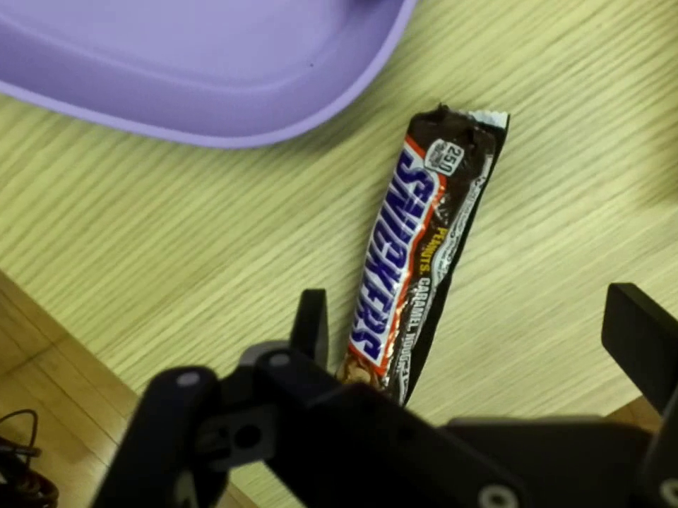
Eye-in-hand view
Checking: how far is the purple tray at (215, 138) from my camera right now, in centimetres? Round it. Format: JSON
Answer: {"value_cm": 16}
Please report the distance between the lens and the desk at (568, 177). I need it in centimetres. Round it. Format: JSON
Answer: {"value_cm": 20}
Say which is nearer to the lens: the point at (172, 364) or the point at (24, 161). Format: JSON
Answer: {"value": "point at (24, 161)"}
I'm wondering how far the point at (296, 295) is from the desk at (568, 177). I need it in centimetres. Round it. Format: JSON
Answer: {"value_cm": 12}
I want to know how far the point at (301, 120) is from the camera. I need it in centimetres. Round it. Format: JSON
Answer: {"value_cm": 16}
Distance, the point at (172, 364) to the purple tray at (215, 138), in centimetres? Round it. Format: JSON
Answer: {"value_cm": 11}
